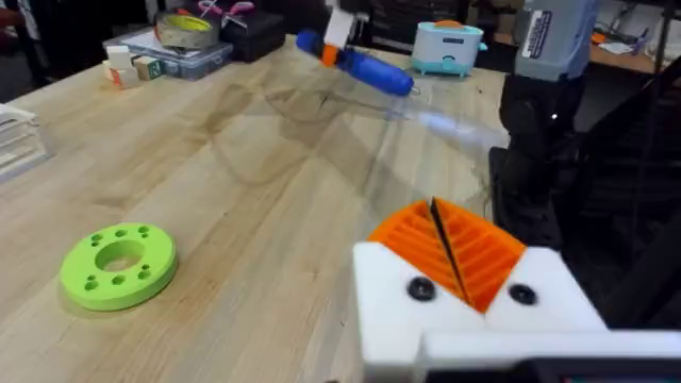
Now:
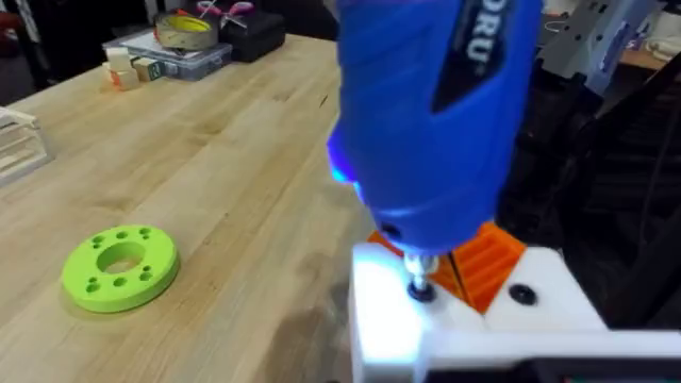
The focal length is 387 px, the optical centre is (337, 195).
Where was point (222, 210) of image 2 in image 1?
[222, 209]
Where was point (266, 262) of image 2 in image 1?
[265, 261]
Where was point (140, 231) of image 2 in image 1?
[139, 229]
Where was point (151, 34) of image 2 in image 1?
[152, 33]
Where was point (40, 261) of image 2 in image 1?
[39, 258]
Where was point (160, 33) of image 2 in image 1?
[160, 32]
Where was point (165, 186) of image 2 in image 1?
[164, 185]
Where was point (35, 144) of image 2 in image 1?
[34, 141]
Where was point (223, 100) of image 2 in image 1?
[223, 99]
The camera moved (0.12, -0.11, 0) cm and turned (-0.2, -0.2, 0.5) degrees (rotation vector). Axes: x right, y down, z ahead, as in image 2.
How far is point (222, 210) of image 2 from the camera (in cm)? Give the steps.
In image 1: (222, 209)
Lens distortion: small
Without the rotation = (222, 209) rotated by (0.2, 0.2, -0.5) degrees = (224, 209)
Shift in x = 224 − 222 = 2 px, too small to triangulate
Estimated depth ≈ 42.2 cm
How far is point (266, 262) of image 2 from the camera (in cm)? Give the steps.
In image 1: (265, 261)
Lens distortion: small
Without the rotation = (265, 261) rotated by (0.2, 0.2, -0.5) degrees = (267, 260)
Shift in y = 260 − 262 = -2 px, too small to triangulate
Estimated depth ≈ 36.9 cm
